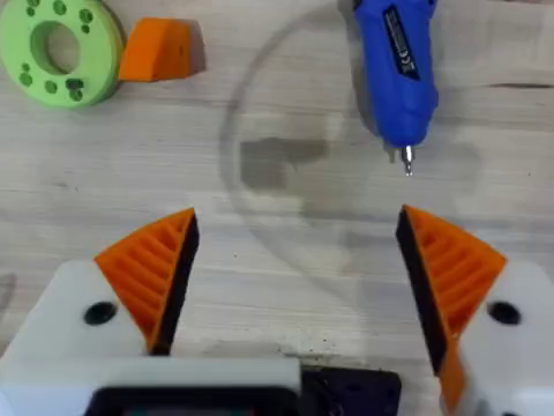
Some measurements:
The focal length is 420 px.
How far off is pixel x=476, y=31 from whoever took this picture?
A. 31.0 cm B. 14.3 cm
A
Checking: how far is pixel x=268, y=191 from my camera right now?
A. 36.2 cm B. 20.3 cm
A
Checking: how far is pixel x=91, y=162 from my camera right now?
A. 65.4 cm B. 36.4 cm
B
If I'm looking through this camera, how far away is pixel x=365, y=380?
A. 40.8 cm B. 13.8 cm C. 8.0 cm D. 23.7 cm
A
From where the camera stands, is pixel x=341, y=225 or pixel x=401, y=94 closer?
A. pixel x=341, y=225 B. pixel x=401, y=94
B
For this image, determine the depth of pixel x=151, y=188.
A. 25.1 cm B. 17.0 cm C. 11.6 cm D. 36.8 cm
D
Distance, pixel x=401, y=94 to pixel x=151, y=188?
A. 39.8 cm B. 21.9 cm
B
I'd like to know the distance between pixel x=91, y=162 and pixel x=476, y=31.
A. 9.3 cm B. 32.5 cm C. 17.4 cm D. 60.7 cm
B
